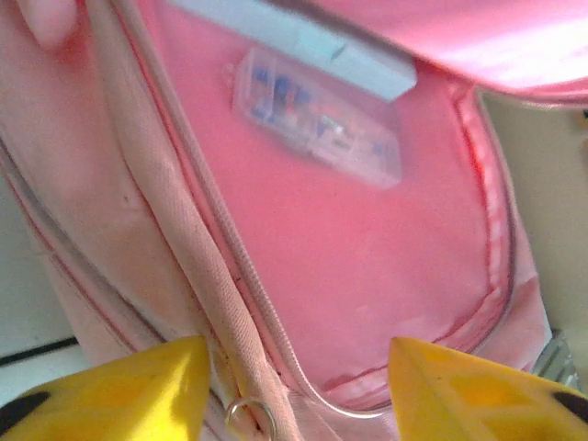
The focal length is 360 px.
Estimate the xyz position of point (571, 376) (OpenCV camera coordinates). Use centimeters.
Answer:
(43.7, 24.0, 56.2)

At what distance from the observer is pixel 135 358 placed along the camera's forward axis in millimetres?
77

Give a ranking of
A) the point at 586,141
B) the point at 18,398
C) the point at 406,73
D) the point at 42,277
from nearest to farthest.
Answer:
the point at 18,398 < the point at 42,277 < the point at 406,73 < the point at 586,141

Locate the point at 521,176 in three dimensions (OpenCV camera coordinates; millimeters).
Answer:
(382, -76, 600)

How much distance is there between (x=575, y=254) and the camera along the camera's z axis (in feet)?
1.847

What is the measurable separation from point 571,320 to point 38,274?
70.9cm

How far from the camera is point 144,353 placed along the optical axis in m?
0.079

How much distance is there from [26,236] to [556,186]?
0.680 m

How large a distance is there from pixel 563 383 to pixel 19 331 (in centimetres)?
67.9

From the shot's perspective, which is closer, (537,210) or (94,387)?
(94,387)

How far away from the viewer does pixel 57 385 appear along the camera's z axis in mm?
66

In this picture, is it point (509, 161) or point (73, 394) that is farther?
point (509, 161)

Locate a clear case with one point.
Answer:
[312, 120]

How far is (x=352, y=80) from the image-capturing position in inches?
10.21

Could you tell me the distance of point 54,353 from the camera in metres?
0.148

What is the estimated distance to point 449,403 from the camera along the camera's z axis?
0.202ft

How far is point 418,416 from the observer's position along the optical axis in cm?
7.4

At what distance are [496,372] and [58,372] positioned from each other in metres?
0.159
